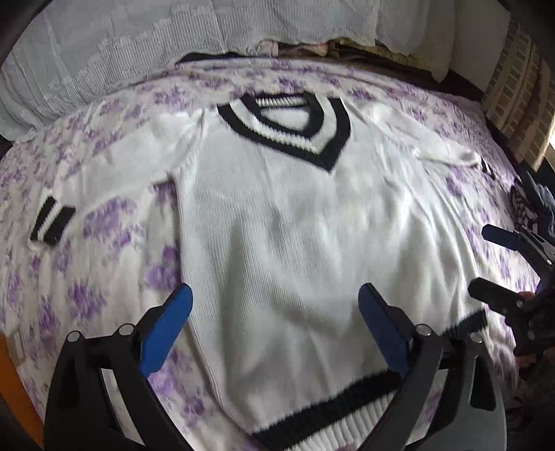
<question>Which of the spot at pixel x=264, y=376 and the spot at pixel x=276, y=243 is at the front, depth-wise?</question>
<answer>The spot at pixel x=264, y=376.</answer>
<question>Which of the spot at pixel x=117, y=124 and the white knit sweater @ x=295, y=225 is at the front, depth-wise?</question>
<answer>The white knit sweater @ x=295, y=225.</answer>
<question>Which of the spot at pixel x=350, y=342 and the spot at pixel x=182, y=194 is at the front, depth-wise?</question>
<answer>The spot at pixel x=350, y=342.</answer>
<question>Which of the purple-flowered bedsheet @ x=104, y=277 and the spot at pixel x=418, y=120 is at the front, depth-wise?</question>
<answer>The purple-flowered bedsheet @ x=104, y=277.</answer>
